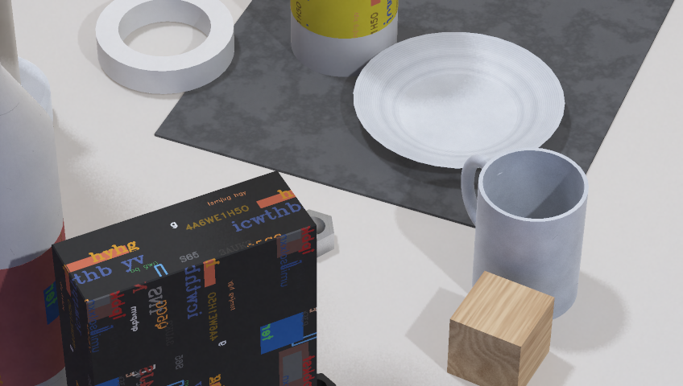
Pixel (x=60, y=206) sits 4.9 feet from the camera.
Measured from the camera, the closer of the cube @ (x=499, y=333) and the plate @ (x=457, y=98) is the cube.
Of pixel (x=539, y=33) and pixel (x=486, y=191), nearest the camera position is pixel (x=486, y=191).
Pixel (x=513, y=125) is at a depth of 5.9 feet.
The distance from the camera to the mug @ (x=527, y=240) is 5.2 feet.
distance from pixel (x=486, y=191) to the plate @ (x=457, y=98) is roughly 0.7 feet
